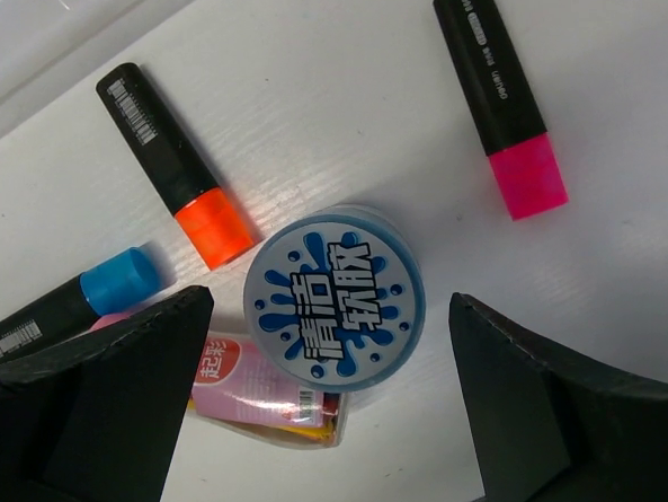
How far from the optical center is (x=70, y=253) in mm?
237

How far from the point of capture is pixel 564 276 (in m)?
0.207

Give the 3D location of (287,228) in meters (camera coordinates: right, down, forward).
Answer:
(-0.016, -0.008, 0.152)

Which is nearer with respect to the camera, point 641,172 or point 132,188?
point 641,172

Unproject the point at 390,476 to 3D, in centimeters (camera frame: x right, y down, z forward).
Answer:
(3.0, 12.1, 23.5)

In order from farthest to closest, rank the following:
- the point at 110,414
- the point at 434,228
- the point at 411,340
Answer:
the point at 434,228
the point at 411,340
the point at 110,414

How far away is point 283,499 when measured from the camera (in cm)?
24.5

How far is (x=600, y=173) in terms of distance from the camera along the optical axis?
198 millimetres

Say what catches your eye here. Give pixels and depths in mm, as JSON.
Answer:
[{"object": "pink-capped marker", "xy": [502, 95], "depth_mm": 185}, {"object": "orange-capped marker", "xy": [177, 168], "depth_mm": 208}, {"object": "blue-capped marker", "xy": [76, 304], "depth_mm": 225}]

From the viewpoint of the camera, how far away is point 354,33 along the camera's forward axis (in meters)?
0.202

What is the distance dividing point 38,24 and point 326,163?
13.2 centimetres

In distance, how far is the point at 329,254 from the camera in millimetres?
149

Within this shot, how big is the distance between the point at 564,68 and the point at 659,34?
0.133 ft

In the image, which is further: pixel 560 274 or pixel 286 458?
pixel 286 458

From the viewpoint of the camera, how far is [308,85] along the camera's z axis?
0.683 ft

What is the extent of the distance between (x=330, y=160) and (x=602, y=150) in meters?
0.124

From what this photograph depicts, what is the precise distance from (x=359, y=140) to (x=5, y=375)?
0.547 ft

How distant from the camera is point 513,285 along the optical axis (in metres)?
0.211
